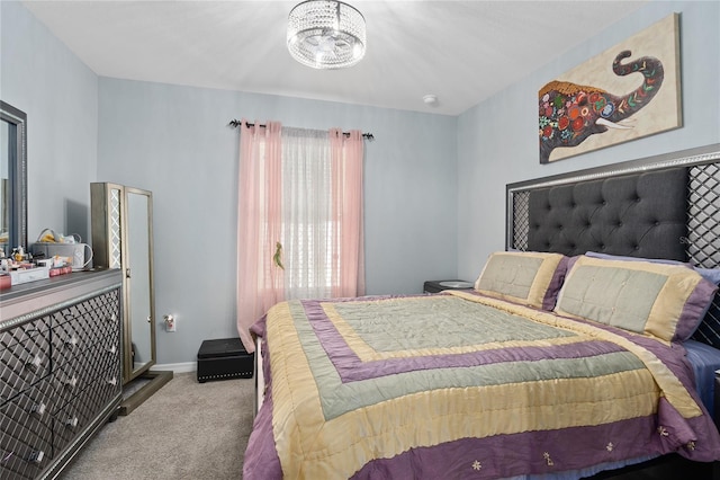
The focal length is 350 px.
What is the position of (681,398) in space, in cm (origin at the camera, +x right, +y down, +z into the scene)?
(114, 56, 125)

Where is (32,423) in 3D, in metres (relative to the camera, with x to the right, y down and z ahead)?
(-1.32, 0.73, 1.42)

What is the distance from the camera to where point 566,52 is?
2463mm

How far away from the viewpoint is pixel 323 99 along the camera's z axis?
3.38 meters

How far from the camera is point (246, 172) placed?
314 cm

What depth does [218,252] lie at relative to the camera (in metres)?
3.17

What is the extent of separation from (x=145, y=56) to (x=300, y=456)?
2.89 m

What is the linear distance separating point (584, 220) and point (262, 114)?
2.73m

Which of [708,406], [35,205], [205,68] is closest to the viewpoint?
[708,406]

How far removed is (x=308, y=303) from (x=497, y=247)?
73.4 inches

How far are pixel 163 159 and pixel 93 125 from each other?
0.55m

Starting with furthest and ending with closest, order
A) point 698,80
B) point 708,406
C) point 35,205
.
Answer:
point 35,205 > point 698,80 > point 708,406

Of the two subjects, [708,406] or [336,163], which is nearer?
[708,406]

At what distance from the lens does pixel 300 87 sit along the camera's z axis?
3094mm

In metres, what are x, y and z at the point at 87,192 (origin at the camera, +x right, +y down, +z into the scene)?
(-2.14, -0.38, 2.77)

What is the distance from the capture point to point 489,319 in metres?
1.82

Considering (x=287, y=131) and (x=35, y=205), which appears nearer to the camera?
(x=35, y=205)

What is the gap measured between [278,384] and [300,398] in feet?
0.65

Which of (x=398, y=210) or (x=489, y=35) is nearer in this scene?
(x=489, y=35)

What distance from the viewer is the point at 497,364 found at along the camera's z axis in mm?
1216

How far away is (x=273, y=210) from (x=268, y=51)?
128cm

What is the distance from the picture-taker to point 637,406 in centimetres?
127

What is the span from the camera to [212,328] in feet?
10.4
